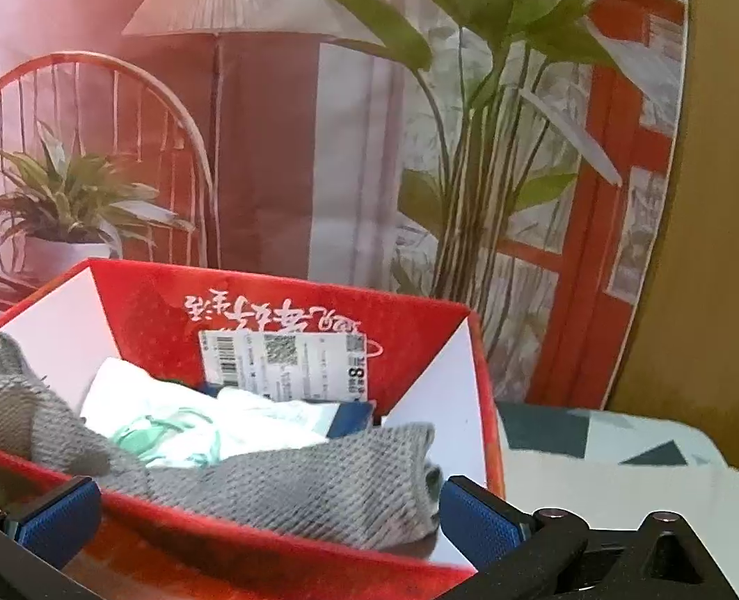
- Find the box and give the pixel.
- (225, 557)
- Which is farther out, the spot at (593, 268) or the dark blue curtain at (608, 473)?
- The camera can't see the dark blue curtain from here.
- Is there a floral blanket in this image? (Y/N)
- N
